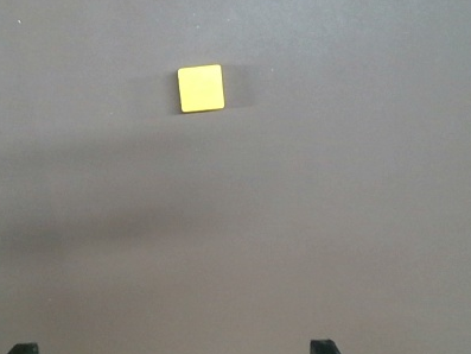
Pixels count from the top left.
The span of the block at 201,83 from edge to edge is 4.9 cm.
The camera's distance to the block at 201,83 comes out to 52.9 cm.
